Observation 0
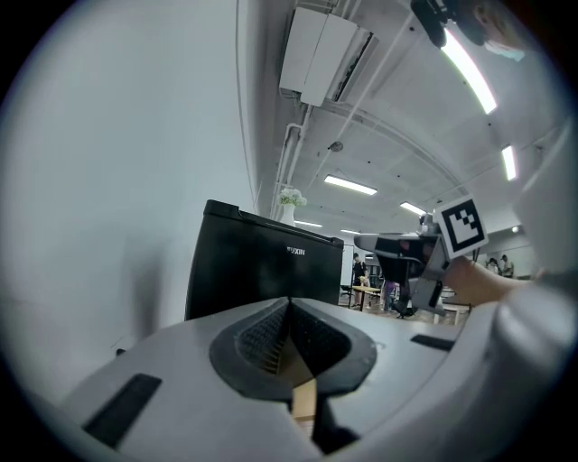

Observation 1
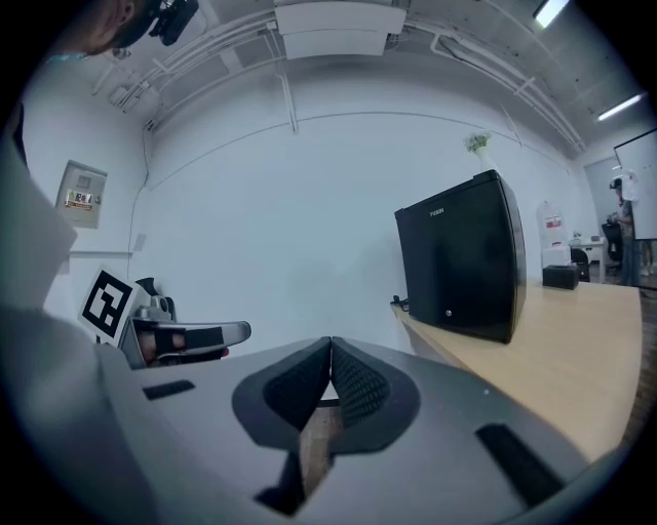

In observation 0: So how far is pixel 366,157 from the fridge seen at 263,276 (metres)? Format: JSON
{"value_m": 3.54}
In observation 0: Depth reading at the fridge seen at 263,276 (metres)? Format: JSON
{"value_m": 0.27}
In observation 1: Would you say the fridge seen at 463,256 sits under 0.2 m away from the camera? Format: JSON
{"value": false}
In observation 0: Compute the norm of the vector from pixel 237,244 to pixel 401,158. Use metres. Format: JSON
{"value_m": 3.78}
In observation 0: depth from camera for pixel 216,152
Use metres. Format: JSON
{"value_m": 0.69}
